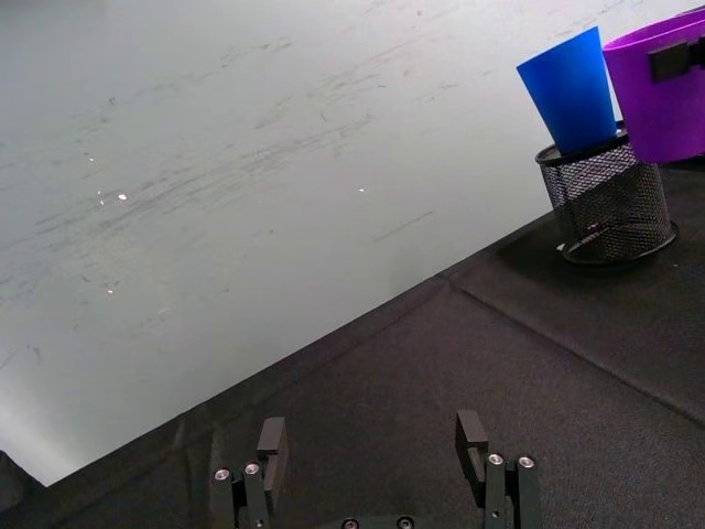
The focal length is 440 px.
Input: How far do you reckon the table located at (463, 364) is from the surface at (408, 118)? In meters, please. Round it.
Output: 0.46 m.
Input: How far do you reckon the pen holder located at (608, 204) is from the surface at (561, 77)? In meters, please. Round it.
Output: 0.10 m.
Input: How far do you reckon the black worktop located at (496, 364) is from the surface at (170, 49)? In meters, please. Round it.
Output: 0.55 m.
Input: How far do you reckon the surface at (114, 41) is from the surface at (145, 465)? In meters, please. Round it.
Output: 0.50 m.
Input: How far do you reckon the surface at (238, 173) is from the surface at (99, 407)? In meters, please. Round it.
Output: 0.43 m.
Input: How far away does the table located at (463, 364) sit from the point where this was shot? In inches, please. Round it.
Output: 13 in.
